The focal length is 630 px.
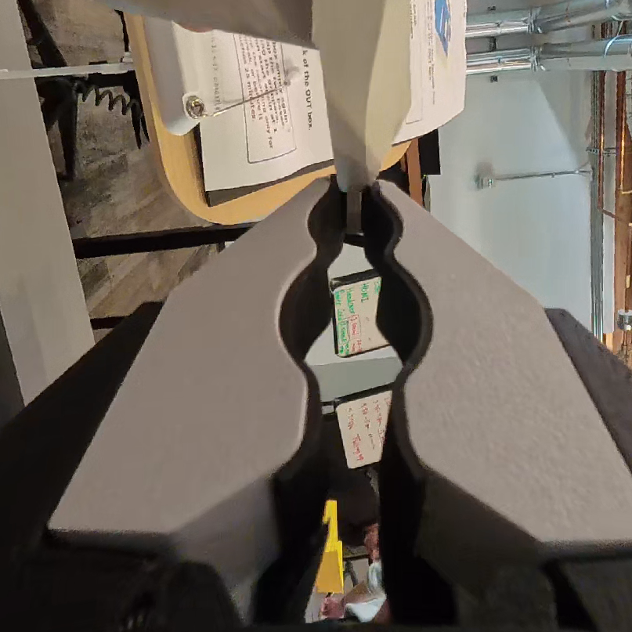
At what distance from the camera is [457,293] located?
9.6 centimetres

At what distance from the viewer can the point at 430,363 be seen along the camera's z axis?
0.279 feet

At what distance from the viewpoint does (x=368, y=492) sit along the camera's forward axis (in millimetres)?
2741

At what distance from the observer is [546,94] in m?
4.36

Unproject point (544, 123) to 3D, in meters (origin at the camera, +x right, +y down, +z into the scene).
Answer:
(1.713, -1.446, 4.441)

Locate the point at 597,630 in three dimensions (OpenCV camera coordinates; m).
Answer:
(0.026, 0.028, 0.059)

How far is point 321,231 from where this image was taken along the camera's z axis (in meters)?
0.12

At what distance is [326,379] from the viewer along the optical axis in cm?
414.3

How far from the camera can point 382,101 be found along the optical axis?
112 millimetres

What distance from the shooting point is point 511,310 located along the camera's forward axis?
0.305 ft

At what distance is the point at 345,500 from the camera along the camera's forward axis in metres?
2.81

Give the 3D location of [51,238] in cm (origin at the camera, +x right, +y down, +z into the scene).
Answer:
(-22.3, -7.0, 54.9)
